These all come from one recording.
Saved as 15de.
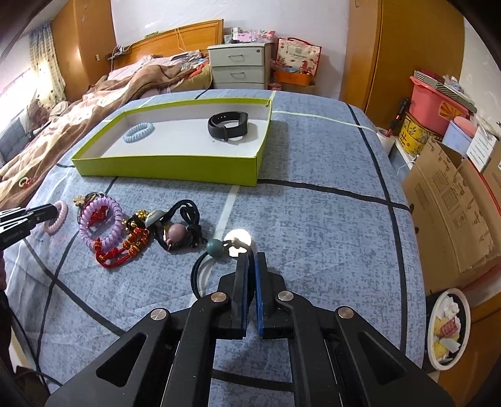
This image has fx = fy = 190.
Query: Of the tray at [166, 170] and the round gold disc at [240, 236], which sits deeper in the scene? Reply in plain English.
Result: The tray, by depth.
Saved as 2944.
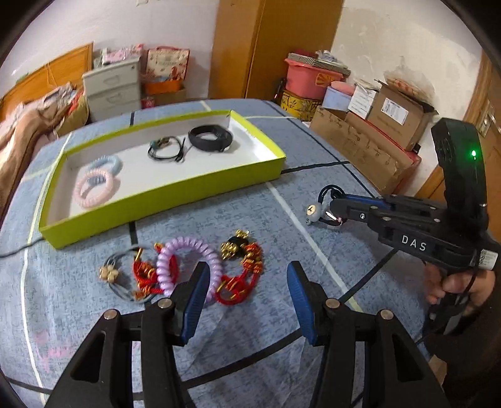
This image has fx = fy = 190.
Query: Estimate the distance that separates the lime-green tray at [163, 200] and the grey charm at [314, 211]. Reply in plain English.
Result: Best guess: 14.6cm.
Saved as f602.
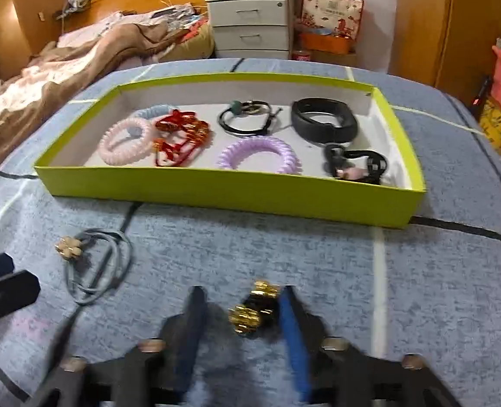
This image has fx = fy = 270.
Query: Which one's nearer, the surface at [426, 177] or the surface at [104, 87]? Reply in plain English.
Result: Going with the surface at [426, 177].
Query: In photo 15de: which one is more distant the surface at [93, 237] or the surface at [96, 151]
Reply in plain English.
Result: Looks like the surface at [96, 151].
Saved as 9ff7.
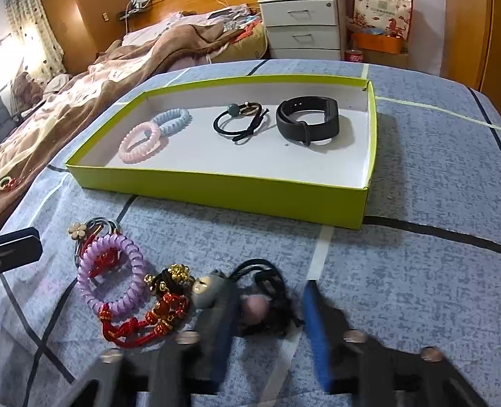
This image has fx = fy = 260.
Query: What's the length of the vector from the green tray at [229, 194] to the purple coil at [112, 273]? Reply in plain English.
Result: 9.8cm or so.
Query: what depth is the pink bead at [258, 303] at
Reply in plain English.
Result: Somewhere near 11.1cm.
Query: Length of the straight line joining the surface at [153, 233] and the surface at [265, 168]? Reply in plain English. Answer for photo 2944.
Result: Best guess: 13.2cm.
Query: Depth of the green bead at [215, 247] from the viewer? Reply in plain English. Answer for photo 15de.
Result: Its depth is about 13.1cm.
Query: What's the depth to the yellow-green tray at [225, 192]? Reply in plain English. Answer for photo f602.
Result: The yellow-green tray at [225, 192] sits about 14.9cm away.
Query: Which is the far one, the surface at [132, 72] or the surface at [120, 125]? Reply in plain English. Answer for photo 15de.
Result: The surface at [132, 72], it's more distant.
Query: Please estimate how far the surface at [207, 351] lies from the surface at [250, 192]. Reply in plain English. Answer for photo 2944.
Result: I'd say 16.1cm.
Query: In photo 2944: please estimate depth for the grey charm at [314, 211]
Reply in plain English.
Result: 18.6cm, roughly.
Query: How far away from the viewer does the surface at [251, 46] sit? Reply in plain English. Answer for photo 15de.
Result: Maybe 91.0cm.
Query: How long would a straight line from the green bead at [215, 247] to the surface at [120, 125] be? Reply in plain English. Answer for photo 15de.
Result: About 32.2cm apart.
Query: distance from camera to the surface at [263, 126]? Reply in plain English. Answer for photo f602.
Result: Somewhere near 21.1cm.
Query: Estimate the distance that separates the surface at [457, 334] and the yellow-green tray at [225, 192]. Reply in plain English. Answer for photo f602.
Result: Around 15.4cm.
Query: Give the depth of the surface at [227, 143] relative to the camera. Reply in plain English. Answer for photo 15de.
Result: Depth: 22.2cm.
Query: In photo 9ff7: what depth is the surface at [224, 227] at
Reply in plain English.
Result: 16.0cm, roughly.
